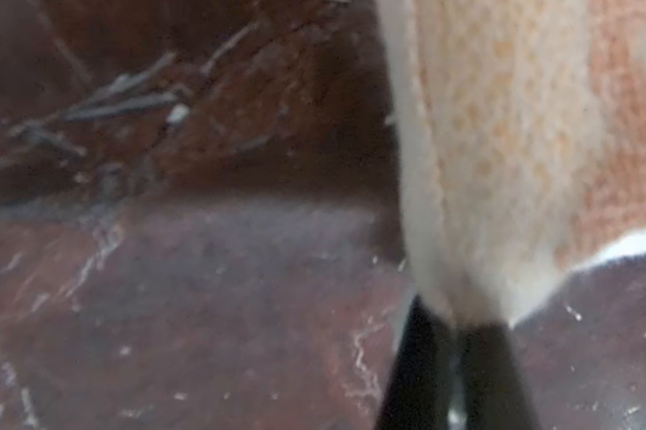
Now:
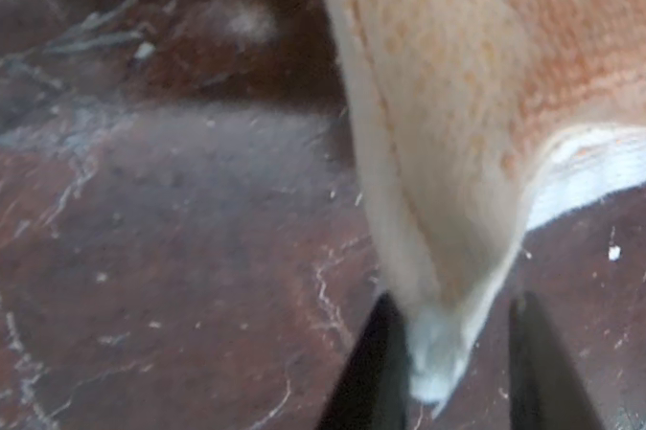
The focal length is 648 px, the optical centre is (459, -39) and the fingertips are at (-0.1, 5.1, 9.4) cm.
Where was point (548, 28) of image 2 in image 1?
[627, 118]
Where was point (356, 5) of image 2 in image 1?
[423, 74]
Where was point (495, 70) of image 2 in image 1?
[567, 162]
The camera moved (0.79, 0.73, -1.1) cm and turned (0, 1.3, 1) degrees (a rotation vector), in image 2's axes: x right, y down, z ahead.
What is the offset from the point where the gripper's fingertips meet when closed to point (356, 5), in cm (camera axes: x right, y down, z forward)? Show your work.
In image 1: (423, 74)
Lens distortion: small
Corrected for the turn = (423, 74) rotated by (0, -1.3, -1) degrees = (410, 75)
Parallax in y = 75 - 5 = 70 px
Pixels from centre = 75 - (-39) = 114 px
Depth = (focal length × move down - pixels from centre × move ahead) / parallax = (648 × 0.73 - 114 × (-1.1)) / 70 = (473.04 - (-125.4)) / 70 = 598.44 / 70 = 8.5 cm
Right of the camera = (x - centre x) × depth / focal length = (356 - 459) × 8.5 / 648 = -1.4 cm
Down from the camera = (y - centre y) × depth / focal length = (5 - (-39)) × 8.5 / 648 = 0.6 cm
Offset = (right, down, depth) - fingertips = (-1.4, 0.6, 8.5) - (-0.1, 5.1, 9.4) = (-1.3, -4.5, -0.9) cm
Between the fingers? no
